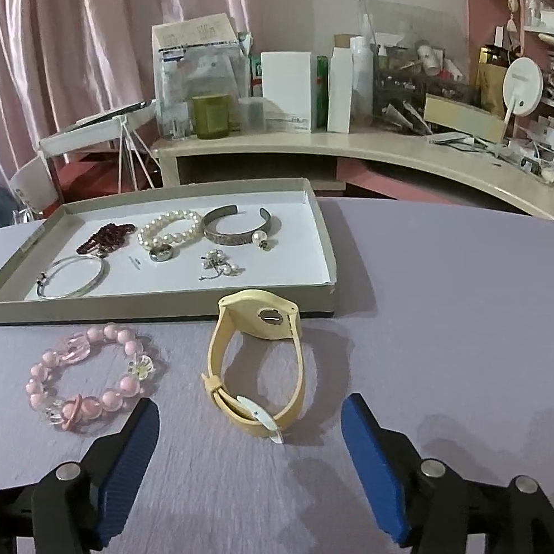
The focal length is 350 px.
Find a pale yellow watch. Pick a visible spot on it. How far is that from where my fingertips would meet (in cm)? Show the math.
Where the fingertips would meet: at (254, 408), depth ≈ 12.9 cm
Pale yellow watch: at (256, 312), depth ≈ 19.4 cm
Ahead = object depth - fingertip depth = 19.4 - 12.9 = 6.5 cm
Right of the fingertips ≈ 0.2 cm
Down from the fingertips ≈ -3.7 cm
Straight-line distance = √(ahead² + right² + down²) = √(6.5² + 0.2² + (-3.7)²) = 7.5 cm
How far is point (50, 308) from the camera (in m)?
0.23
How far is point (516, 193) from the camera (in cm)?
43.4
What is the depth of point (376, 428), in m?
0.09
